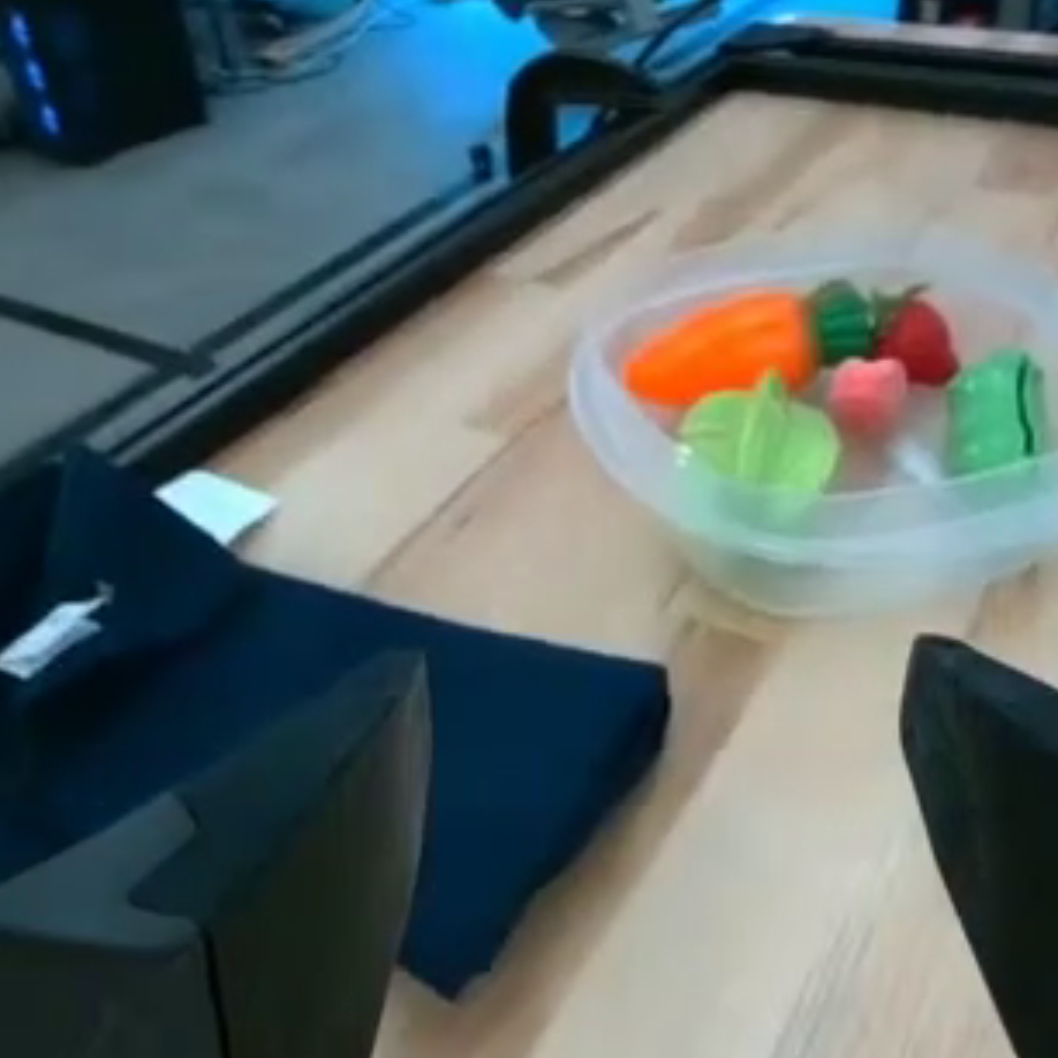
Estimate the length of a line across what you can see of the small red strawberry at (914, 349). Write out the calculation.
Real size ≈ 3.4 cm
Edge pixels: (914, 292), (914, 382)
Size in pixels = 382 − 292 = 90 px
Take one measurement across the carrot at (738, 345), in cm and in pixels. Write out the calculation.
Real size ≈ 6.5 cm
Edge pixels: (628, 363), (809, 335)
Size in pixels = √((809 − 628)² + (363 − 335)²) = 183 px
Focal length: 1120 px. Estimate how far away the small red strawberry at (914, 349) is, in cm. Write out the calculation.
Distance from the camera = focal length × real size ÷ size in pixels = 1120 × 3.4 ÷ 90 = 42.3 cm
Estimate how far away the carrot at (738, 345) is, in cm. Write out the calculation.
Distance from the camera = focal length × real size ÷ size in pixels = 1120 × 6.5 ÷ 183 = 39.8 cm
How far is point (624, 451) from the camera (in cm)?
33.1
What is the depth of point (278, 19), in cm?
402.2
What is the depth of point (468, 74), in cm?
358.0
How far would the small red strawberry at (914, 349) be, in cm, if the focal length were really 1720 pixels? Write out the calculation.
Distance from the camera = focal length × real size ÷ size in pixels = 1720 × 3.4 ÷ 90 = 65.0 cm
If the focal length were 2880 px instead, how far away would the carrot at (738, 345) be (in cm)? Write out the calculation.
Distance from the camera = focal length × real size ÷ size in pixels = 2880 × 6.5 ÷ 183 = 102.3 cm
